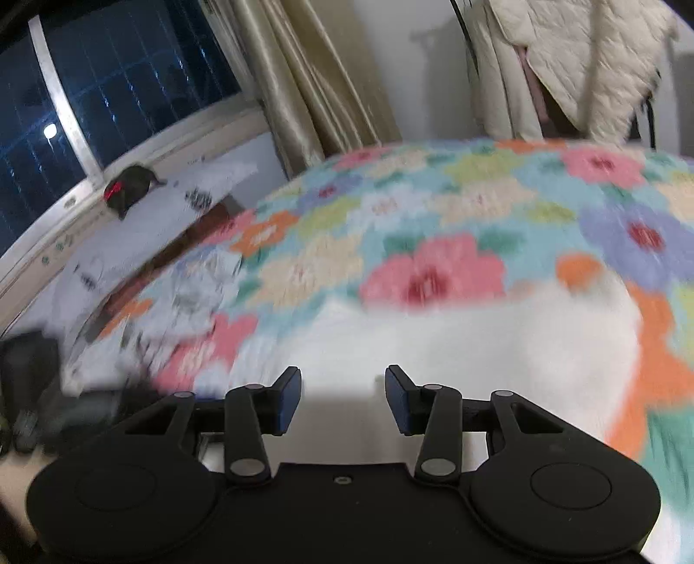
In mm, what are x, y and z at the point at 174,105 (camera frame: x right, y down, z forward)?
(-711, -845, 1068)

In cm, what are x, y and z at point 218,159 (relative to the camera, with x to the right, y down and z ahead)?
(-43.9, -51.9, 103.1)

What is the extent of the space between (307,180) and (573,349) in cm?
75.1

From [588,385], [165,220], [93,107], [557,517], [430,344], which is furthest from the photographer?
[93,107]

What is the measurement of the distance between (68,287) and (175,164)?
579mm

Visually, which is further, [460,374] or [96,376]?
[96,376]

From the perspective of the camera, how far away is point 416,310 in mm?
282

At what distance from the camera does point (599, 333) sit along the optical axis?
0.173 metres

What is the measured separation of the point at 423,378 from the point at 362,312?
0.109 m

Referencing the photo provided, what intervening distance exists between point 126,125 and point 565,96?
1.484 metres

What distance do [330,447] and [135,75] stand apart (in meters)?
1.519

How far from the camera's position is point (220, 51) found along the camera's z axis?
3.333 ft

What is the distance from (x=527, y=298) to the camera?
22.0cm

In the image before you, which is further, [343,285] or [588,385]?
[343,285]

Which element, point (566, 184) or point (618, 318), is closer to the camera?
point (618, 318)

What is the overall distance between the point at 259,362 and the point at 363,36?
4.667ft

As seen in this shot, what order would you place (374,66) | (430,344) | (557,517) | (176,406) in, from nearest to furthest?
1. (557,517)
2. (176,406)
3. (430,344)
4. (374,66)

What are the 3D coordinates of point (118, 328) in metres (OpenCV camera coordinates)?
(-0.356, 0.041, 0.431)

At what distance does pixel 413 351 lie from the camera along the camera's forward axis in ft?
0.782

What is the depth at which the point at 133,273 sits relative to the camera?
25.66 inches

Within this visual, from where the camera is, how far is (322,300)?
0.365 m

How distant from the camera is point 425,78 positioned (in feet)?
3.586

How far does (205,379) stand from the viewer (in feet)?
1.113
